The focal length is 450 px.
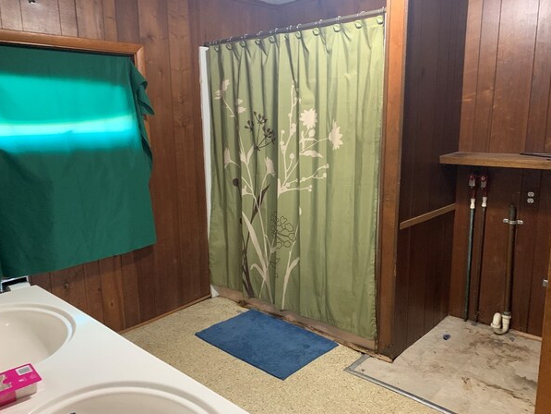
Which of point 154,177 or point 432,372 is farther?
point 154,177

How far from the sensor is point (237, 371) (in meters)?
2.58

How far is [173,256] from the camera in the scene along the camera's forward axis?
331cm

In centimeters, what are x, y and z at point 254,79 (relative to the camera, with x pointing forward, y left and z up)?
(305, 14, 85)

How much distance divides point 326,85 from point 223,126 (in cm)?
94

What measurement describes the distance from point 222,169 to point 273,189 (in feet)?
1.63

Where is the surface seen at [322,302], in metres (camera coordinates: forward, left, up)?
(2.95, -0.31, -0.62)

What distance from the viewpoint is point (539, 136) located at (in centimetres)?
276

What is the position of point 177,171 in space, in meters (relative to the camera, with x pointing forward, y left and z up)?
(3.25, 0.70, 0.25)

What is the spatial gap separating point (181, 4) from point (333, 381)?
259 centimetres

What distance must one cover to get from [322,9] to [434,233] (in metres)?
1.88

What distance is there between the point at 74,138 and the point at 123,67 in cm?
54

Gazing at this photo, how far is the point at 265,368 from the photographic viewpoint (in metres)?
2.60

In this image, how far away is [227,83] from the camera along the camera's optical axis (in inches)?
127

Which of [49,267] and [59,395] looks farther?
[49,267]

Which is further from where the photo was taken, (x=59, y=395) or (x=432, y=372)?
(x=432, y=372)

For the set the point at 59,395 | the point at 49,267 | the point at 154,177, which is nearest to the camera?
the point at 59,395

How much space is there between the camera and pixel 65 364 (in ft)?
4.10

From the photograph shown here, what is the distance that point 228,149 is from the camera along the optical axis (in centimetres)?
332

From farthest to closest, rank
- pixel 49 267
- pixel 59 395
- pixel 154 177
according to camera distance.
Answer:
1. pixel 154 177
2. pixel 49 267
3. pixel 59 395

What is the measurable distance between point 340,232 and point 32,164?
5.83 feet

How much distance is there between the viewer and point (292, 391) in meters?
2.40

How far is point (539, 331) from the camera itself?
9.51ft
